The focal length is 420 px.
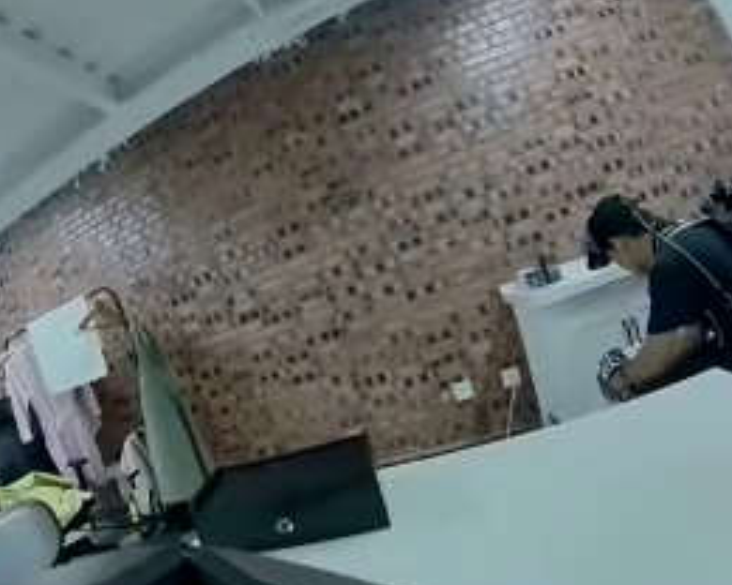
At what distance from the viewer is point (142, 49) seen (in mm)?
2187

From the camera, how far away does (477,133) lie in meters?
2.170

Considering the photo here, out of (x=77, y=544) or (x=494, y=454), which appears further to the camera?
(x=77, y=544)

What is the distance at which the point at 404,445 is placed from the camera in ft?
7.381

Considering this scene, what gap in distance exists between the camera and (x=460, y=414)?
2.224 metres

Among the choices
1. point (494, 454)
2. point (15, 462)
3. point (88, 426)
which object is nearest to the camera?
point (494, 454)

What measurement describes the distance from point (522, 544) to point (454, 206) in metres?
1.933

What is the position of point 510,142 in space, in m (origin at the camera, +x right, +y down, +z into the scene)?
(0.730, -0.723, 2.163)

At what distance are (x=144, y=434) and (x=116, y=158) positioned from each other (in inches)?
68.06

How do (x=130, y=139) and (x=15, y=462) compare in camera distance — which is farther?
(x=130, y=139)

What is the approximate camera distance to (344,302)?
224.3cm

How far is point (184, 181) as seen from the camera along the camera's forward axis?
227.3cm

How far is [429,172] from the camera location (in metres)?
2.195

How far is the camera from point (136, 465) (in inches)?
71.03

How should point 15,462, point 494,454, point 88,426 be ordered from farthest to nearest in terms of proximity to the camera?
point 88,426, point 15,462, point 494,454

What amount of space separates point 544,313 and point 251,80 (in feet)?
6.108

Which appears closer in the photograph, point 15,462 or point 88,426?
point 15,462

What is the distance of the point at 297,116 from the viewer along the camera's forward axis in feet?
7.288

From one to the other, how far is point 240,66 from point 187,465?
2.222m

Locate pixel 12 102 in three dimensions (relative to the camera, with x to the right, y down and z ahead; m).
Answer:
(-1.993, -1.254, 1.862)

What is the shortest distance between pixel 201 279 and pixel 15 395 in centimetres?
132.3

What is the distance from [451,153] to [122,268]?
6.488 feet

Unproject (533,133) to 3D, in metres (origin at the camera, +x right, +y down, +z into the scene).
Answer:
(0.845, -0.763, 2.153)
